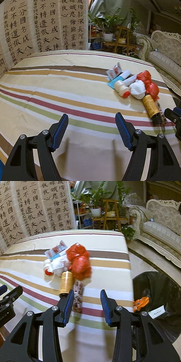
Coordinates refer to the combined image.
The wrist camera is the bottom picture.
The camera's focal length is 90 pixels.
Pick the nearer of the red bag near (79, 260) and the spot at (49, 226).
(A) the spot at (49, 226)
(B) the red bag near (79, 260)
(B) the red bag near (79, 260)
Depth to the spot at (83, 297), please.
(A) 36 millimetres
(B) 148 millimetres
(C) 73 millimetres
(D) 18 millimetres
(B) 148 millimetres
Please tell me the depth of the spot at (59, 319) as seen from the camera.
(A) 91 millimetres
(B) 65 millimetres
(B) 65 millimetres
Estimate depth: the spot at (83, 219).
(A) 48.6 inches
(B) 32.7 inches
(A) 48.6 inches
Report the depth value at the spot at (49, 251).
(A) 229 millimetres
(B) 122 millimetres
(A) 229 millimetres
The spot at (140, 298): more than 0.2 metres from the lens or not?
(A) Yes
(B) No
(A) Yes
